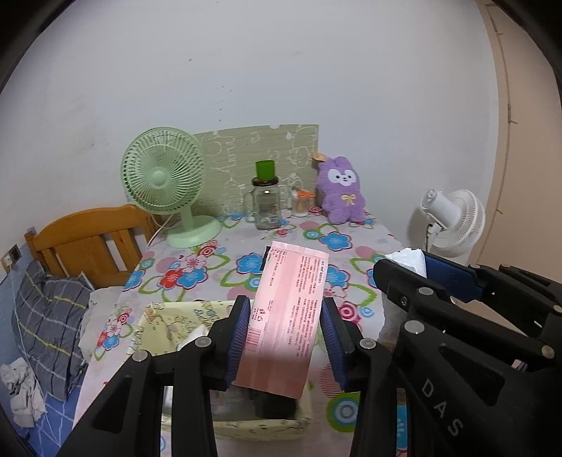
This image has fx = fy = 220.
Of the spot at pixel <332, 126> and the spot at pixel <248, 364>, the shallower in depth is the spot at pixel <248, 364>.
The spot at pixel <332, 126> and the spot at pixel <248, 364> sit about 27.7 inches from each other.
From the lens, the spot at pixel <384, 166> is about 27.7 inches away.
The distance from the camera to the spot at pixel <292, 104> is 22.1 inches.
